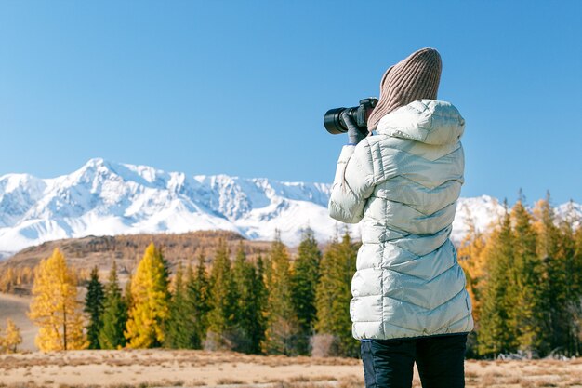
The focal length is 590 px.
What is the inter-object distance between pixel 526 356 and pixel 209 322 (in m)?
25.5

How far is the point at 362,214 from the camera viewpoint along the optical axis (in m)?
3.26

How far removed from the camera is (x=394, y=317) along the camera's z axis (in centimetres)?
296

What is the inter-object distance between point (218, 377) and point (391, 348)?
56.5ft

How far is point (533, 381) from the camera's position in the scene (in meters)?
13.4

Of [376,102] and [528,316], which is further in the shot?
[528,316]

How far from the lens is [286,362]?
2881 centimetres

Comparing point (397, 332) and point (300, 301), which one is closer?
point (397, 332)

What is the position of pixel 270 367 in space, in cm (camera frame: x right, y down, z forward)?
(-87, 721, 2456)

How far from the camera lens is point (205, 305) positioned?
53.3m

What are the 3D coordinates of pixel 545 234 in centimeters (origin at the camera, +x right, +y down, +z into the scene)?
(1900, 306, 4425)

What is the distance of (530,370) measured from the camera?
20.0 m

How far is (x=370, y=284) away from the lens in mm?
3047

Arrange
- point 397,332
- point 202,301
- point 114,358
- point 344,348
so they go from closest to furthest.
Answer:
point 397,332 → point 114,358 → point 344,348 → point 202,301

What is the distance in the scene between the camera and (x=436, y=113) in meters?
3.09

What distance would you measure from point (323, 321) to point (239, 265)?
1237 cm

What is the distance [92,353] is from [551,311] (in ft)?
108

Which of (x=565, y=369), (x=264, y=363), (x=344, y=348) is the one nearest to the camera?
(x=565, y=369)

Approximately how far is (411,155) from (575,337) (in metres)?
42.5

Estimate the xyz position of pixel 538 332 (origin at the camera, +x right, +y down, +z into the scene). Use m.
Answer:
(17.07, 9.55, 40.81)

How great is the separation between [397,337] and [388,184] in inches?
30.9

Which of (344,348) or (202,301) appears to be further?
(202,301)

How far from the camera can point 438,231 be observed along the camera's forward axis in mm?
3191
